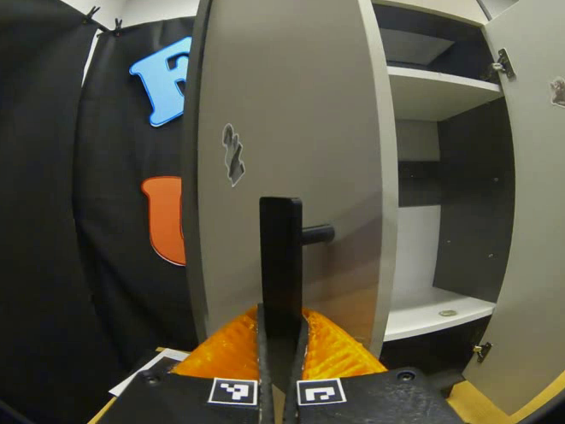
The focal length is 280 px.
### How far from the camera would you say the surface at (450, 282) is?
(a) 14.8 inches
(b) 21.0 inches
(b)

### Give me the depth of the surface at (166, 215).
(a) 102.6 inches
(b) 55.7 inches
(c) 30.2 inches
(c)

### The surface at (149, 142) is how far from the surface at (450, 282)?
(a) 14.5 inches
(b) 23.2 inches
(c) 37.4 inches
(d) 9.0 inches
(c)

### which is deeper the surface at (191, 203) or the surface at (141, 309)
(a) the surface at (191, 203)
(b) the surface at (141, 309)
(b)

### Please compute the straight-line distance between the surface at (166, 215) and the surface at (172, 107).
(a) 59.8 inches
(b) 15.3 inches
(c) 7.7 inches
(d) 30.2 inches
(b)

### What's the range from the camera to the surface at (172, 107)?
(a) 29.4 inches
(b) 15.0 inches
(c) 7.6 inches
(a)

### Can you estimate how far the surface at (141, 309) is from the surface at (191, 203)?
(a) 29.1 inches
(b) 56.3 inches
(a)

### Estimate the camera's range to the surface at (149, 142).
(a) 29.6 inches
(b) 64.6 inches
(a)

